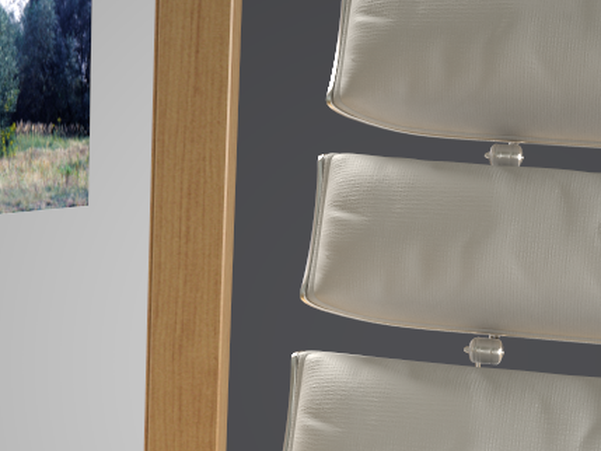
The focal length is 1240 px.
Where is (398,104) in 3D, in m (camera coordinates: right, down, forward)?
(0.08, -0.09, 0.98)

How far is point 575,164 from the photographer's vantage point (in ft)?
4.53

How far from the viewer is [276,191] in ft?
4.63

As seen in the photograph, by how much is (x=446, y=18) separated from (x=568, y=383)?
294 mm

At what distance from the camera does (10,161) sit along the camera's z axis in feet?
84.3

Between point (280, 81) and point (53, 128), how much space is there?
26.3 metres

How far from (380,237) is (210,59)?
522mm

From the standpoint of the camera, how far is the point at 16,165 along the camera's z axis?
2589 cm

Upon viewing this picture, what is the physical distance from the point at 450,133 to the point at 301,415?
26 cm

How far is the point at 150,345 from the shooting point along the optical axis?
1.42m

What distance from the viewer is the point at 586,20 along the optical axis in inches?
36.6

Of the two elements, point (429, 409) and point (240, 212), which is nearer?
point (429, 409)

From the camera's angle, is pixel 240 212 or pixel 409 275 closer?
pixel 409 275

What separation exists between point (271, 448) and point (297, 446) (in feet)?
1.74

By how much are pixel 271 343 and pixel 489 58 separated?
1.90 feet

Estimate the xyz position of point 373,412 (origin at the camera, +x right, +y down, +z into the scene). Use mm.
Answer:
(52, 135, 890)

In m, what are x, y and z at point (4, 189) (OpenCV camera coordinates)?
(-5.83, -0.68, 25.57)

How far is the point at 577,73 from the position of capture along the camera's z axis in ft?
3.04

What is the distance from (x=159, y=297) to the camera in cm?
141

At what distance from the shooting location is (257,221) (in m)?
1.42
